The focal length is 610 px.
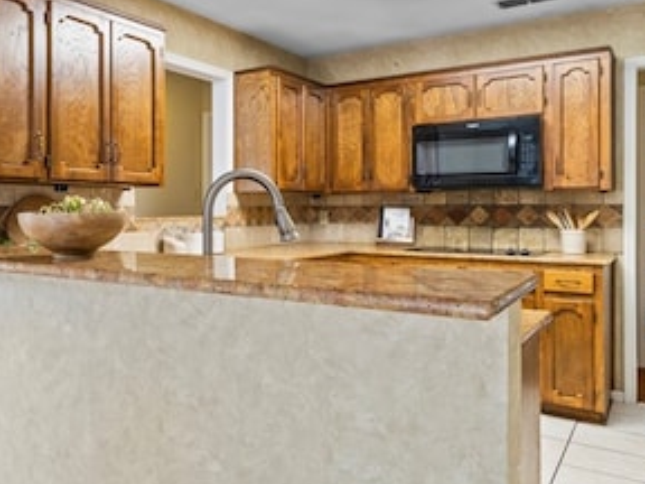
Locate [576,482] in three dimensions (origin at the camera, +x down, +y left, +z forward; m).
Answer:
(1.06, -1.06, 3.14)

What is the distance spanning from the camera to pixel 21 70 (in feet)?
7.46

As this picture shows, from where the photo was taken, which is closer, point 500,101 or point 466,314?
point 466,314

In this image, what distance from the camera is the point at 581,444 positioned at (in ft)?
12.0

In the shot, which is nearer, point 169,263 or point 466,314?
point 466,314

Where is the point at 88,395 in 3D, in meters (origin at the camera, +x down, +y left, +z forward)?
(0.44, 0.67, 1.67)

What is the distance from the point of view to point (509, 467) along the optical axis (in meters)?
1.24

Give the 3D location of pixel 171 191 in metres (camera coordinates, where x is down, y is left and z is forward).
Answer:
(-0.40, 1.21, 4.69)

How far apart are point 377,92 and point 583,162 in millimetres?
1399

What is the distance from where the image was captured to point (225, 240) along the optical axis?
4246mm

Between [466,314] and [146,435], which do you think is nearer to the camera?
[466,314]

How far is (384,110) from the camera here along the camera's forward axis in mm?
4709

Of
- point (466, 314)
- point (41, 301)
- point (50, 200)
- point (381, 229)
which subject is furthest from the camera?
point (381, 229)

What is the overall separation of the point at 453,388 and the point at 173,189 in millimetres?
3786

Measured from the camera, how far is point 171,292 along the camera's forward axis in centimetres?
154

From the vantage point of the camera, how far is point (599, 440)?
3734mm

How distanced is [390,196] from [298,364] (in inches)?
149

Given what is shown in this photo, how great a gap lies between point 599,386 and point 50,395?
10.5ft

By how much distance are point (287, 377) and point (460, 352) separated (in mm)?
375

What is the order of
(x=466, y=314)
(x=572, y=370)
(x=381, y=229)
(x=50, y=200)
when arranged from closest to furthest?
1. (x=466, y=314)
2. (x=50, y=200)
3. (x=572, y=370)
4. (x=381, y=229)

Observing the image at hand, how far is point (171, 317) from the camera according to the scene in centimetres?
154

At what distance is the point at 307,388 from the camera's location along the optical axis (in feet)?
4.56

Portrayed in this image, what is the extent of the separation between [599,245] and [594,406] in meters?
1.12
